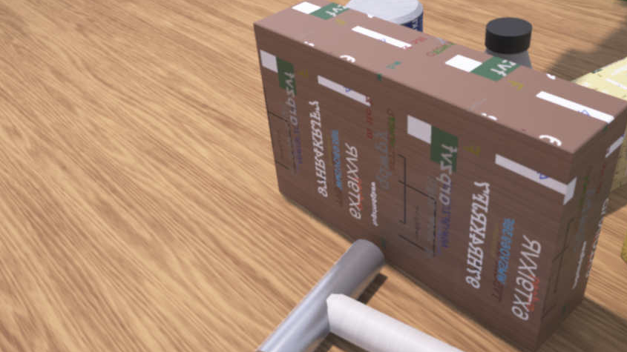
The front-to-back separation from the spot at (544, 224) back to the spot at (371, 1) is 197mm.
The segment joining the spot at (277, 99) and the box at (443, 159) has a length of 151mm.
Of the spot at (362, 284) and the spot at (569, 234), the more remote from the camera is the spot at (362, 284).
The distance between the lens and the box at (443, 159) is 363mm.
